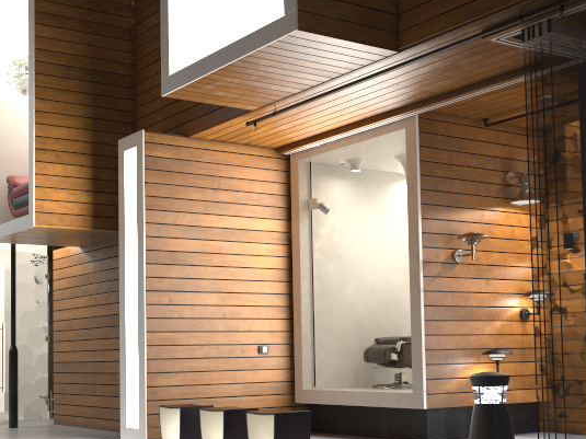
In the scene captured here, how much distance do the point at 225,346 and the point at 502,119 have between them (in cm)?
355

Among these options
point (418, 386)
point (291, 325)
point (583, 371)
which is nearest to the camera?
point (583, 371)

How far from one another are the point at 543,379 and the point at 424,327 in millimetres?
2530

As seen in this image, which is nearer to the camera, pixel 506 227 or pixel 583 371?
pixel 583 371

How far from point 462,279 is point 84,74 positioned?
4681 mm

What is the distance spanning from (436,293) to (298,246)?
1999mm

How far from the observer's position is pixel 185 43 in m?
8.44

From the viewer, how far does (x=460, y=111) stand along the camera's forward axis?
909cm

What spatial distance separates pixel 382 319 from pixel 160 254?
278 centimetres

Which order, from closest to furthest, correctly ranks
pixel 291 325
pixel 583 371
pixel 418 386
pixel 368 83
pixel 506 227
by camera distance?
pixel 583 371
pixel 368 83
pixel 418 386
pixel 506 227
pixel 291 325

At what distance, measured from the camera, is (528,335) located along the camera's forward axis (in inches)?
375

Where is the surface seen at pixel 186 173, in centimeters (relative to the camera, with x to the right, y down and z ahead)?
(-108, -46, 991)

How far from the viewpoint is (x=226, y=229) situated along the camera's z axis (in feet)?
33.1

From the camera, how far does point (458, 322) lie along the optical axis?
9.01m

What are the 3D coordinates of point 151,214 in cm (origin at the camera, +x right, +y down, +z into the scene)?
(-139, -5, 960)

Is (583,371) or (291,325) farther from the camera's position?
(291,325)

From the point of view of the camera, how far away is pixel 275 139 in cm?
1013

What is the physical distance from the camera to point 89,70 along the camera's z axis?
35.2 feet

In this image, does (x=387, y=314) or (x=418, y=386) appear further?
(x=387, y=314)

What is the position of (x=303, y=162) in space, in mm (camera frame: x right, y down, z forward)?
(119, -609, 10544)

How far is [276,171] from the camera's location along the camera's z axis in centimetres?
1054

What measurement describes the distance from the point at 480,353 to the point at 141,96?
4.65 m

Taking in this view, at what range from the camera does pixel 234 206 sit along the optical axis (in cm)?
1018
